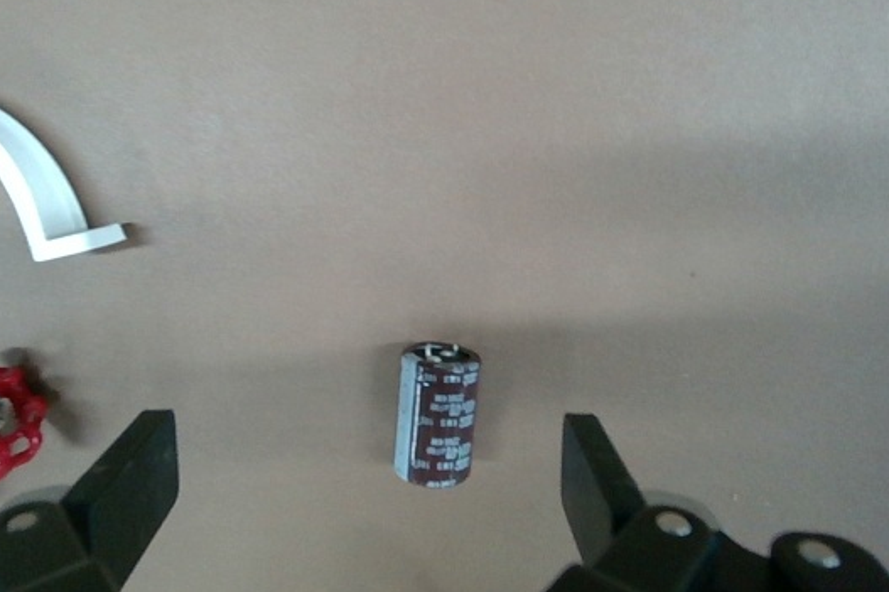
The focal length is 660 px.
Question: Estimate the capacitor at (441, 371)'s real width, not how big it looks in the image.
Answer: About 2.8 centimeters

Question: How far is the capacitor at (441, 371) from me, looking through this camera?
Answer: About 23.3 centimeters

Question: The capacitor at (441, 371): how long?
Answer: About 5.1 centimeters

